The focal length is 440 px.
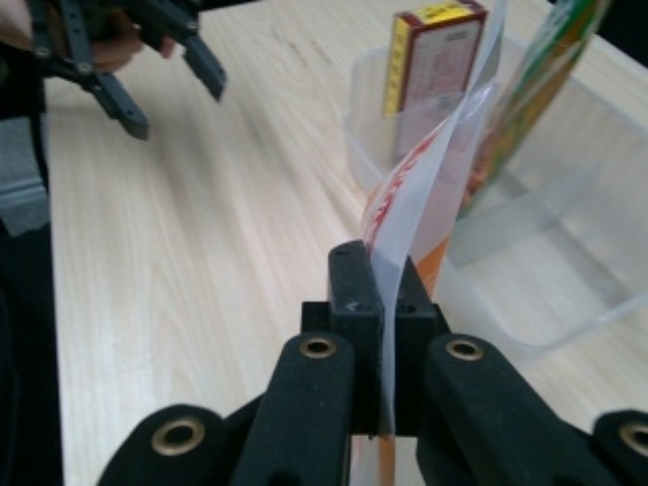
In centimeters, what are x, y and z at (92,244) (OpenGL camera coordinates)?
(-17.8, -0.1, -33.4)

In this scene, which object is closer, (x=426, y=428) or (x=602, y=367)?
(x=426, y=428)

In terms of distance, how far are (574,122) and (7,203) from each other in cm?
135.8

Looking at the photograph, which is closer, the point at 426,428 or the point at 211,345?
the point at 426,428

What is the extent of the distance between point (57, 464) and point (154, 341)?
0.12 metres

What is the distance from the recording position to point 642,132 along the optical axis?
0.886 ft

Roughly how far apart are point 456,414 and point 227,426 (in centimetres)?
3.1

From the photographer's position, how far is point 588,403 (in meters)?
0.26

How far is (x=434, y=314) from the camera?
0.08m

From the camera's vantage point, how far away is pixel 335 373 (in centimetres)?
6.5

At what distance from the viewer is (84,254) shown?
0.33 m

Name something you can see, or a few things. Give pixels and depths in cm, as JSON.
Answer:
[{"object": "tub", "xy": [602, 233], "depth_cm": 31.8}]

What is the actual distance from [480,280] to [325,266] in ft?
0.37

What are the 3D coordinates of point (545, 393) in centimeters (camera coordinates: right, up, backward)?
(13.4, -9.2, -26.6)

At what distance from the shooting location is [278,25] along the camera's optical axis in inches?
20.56

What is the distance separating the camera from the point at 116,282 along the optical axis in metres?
0.31

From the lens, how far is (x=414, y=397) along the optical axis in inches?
3.15

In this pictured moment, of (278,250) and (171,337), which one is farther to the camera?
(278,250)
